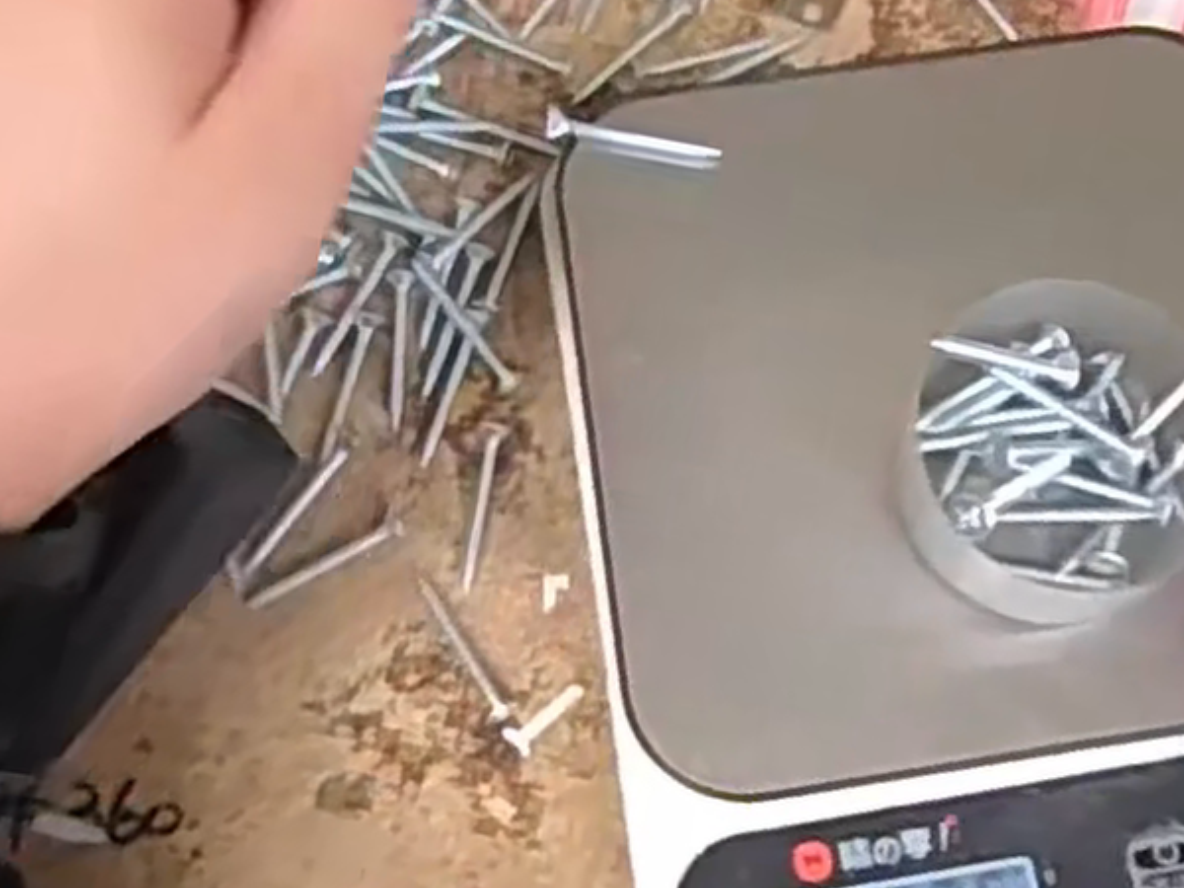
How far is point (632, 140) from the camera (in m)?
0.28
